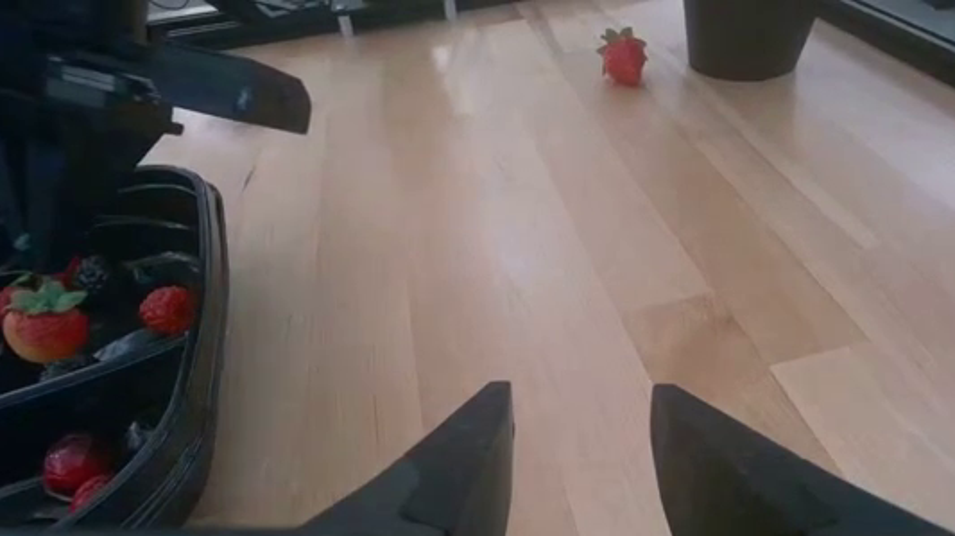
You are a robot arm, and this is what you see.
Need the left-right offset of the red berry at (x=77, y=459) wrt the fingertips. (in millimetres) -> 166 to the left
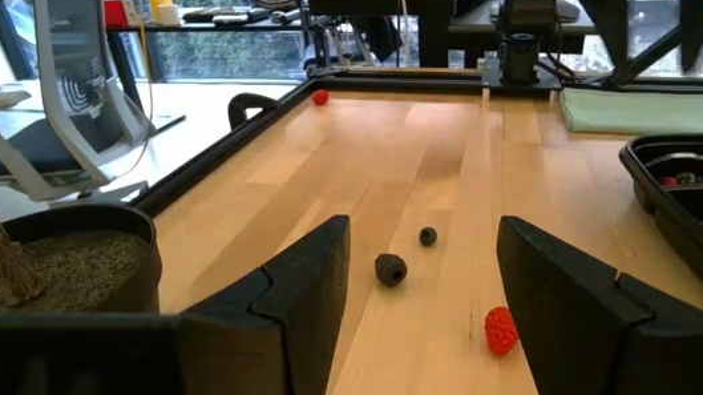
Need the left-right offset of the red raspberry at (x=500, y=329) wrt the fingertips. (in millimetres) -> 63 to the right
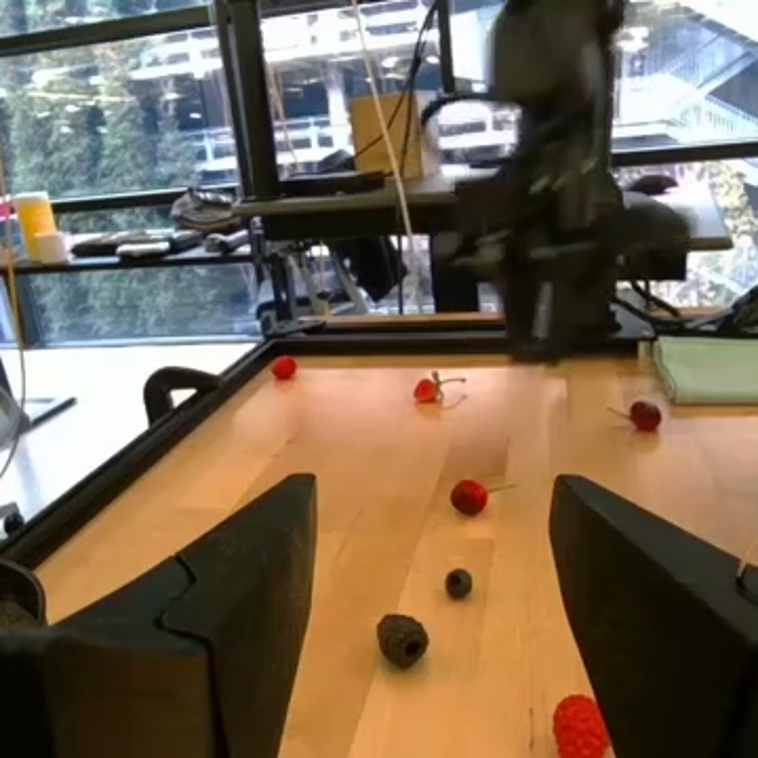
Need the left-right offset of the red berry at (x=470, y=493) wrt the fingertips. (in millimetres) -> 55 to the right
